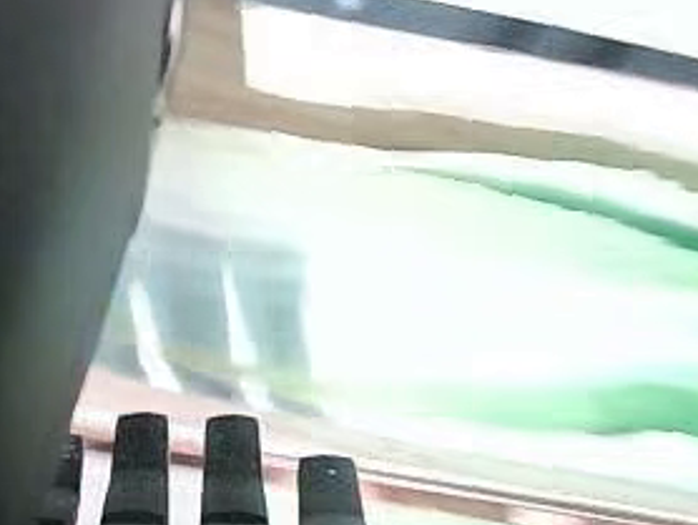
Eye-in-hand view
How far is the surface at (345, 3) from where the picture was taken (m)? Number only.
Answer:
0.196
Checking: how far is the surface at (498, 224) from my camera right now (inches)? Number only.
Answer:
8.0
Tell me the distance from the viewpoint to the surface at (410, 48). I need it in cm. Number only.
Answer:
20.5
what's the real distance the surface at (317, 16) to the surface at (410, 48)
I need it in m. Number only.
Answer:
0.025
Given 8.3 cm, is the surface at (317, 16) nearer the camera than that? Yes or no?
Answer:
no
